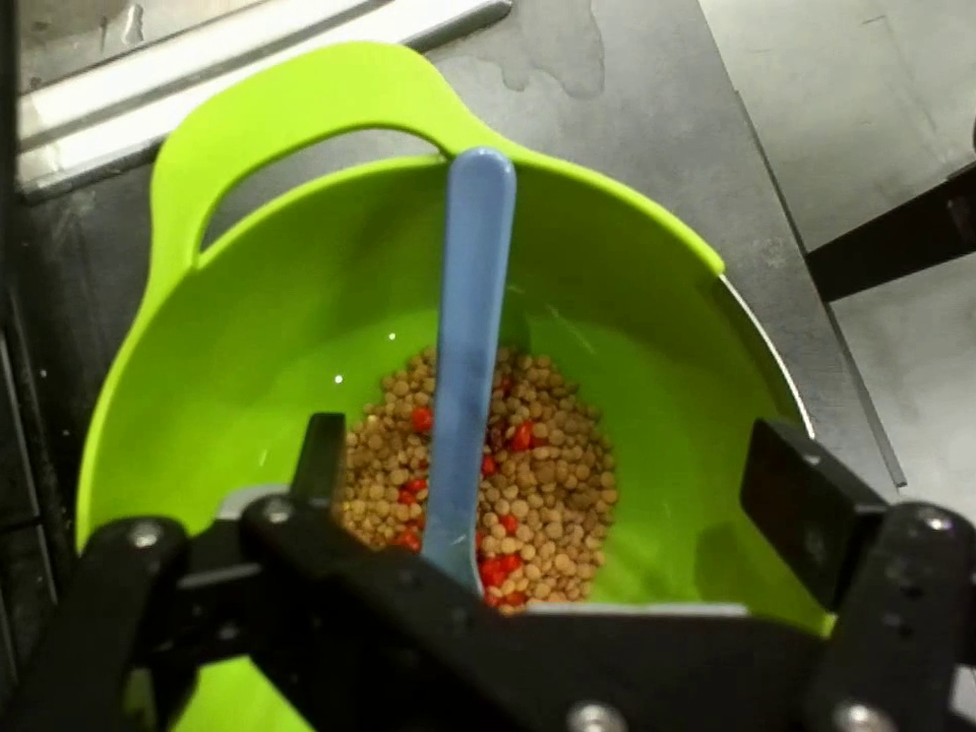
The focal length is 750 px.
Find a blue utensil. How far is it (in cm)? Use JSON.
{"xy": [473, 296], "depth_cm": 20.1}
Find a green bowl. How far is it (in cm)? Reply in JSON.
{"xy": [240, 346], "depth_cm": 23.5}
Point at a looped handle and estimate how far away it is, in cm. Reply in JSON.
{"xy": [311, 95], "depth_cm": 20.3}
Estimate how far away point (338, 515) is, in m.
0.134
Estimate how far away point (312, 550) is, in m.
0.104
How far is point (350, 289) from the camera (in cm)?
24.5
